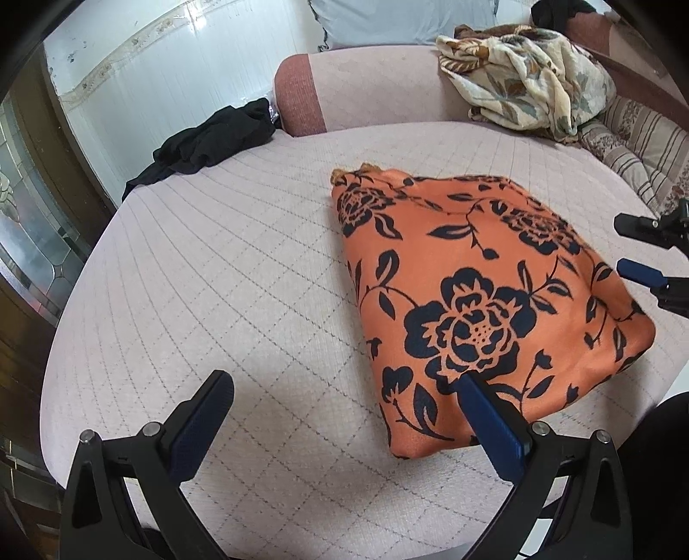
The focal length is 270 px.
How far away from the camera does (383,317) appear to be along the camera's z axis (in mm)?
146

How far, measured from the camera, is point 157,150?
489 millimetres

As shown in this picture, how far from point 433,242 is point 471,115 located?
22.03 inches

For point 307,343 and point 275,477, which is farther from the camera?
point 307,343

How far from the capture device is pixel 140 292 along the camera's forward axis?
0.26m

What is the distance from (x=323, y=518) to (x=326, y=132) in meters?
0.63

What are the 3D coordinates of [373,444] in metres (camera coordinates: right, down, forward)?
(0.018, 0.091, 0.144)

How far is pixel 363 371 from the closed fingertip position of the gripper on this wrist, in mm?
49

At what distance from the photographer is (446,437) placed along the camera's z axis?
0.340ft

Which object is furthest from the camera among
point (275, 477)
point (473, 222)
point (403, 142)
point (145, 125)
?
point (145, 125)

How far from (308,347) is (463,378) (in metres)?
0.12

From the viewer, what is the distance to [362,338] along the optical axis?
7.47 inches

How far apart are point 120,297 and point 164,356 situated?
16.4cm

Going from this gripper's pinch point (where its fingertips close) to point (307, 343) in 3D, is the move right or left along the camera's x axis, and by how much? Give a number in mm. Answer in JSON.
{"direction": "left", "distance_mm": 26}

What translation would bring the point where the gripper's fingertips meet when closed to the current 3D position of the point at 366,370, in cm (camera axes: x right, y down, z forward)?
(1.6, 1.6, 4.4)

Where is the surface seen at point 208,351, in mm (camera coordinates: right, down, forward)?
(-113, 47, 200)

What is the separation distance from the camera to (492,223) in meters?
0.17

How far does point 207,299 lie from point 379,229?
17.4 centimetres

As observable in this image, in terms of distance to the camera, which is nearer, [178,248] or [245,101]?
[178,248]

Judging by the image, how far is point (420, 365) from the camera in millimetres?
124

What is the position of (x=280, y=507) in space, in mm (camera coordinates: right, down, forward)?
(-39, 133, 124)

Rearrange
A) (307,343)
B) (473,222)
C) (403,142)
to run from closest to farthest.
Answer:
1. (473,222)
2. (307,343)
3. (403,142)

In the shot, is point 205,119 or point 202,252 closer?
point 202,252

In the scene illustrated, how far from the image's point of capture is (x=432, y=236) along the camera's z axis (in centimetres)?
16.1

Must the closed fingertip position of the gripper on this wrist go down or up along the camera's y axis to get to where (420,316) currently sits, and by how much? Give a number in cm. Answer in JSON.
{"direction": "up", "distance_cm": 2.4}

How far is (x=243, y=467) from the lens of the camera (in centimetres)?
14.1

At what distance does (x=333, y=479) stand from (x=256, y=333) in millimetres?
126
